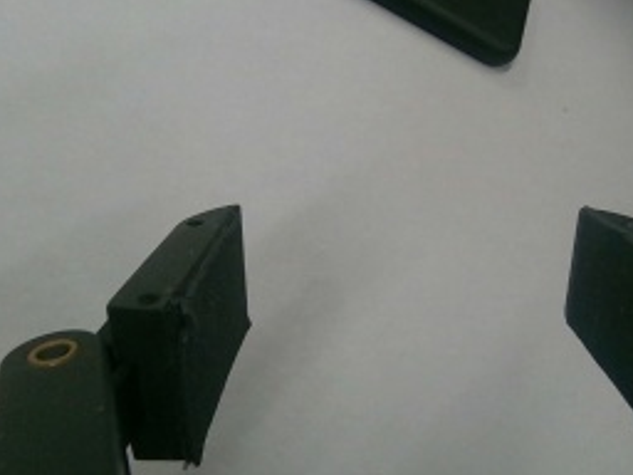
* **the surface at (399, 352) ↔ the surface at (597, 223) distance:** 0.078 m
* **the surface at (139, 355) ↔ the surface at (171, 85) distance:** 0.124 m
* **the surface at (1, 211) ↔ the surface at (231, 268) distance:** 0.083 m
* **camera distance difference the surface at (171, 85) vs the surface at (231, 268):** 0.080 m
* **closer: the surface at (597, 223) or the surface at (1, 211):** The surface at (597, 223)
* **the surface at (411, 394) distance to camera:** 0.153 m
